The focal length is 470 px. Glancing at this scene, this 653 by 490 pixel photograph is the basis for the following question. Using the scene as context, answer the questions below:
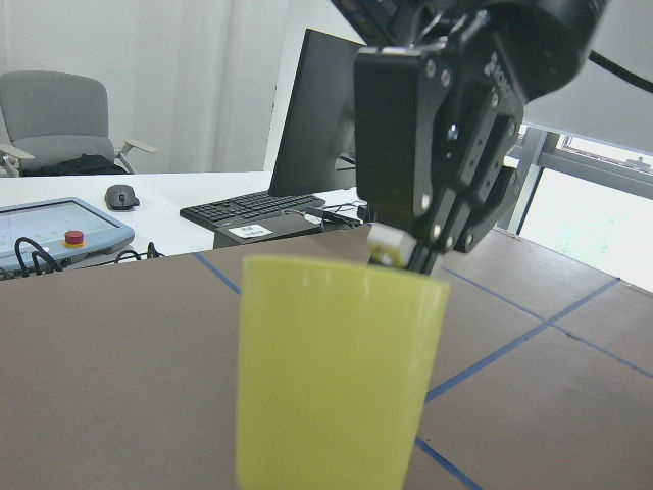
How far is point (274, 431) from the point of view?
158 millimetres

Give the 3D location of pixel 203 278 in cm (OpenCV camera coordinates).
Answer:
(-16.8, 4.3, 64.7)

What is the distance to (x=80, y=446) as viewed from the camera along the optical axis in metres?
0.369

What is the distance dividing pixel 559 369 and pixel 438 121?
1.818ft

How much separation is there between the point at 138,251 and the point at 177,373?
46.7cm

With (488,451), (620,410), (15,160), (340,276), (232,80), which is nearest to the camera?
(340,276)

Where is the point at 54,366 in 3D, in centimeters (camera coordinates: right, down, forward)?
(-25.4, 11.2, 44.1)

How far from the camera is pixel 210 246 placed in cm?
95.4

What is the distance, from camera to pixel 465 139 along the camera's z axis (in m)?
0.186

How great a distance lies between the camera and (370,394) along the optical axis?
15.6 centimetres

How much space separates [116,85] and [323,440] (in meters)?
2.417

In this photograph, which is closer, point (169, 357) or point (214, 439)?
point (214, 439)

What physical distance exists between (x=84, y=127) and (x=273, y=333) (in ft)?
6.782

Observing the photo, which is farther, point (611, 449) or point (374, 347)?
point (611, 449)

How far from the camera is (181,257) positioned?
2.253ft

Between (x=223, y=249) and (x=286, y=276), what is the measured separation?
0.604 meters

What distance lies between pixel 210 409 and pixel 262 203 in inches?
31.93

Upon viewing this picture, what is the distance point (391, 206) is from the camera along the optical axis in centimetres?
18.5

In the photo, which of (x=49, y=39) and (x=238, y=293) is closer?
(x=238, y=293)

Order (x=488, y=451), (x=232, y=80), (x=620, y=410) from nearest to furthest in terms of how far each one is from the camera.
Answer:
(x=488, y=451) → (x=620, y=410) → (x=232, y=80)

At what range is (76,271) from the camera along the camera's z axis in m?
0.598

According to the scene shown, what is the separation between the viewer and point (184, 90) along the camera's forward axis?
2364 millimetres

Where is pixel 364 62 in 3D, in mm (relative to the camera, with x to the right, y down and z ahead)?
(13, -62, 160)
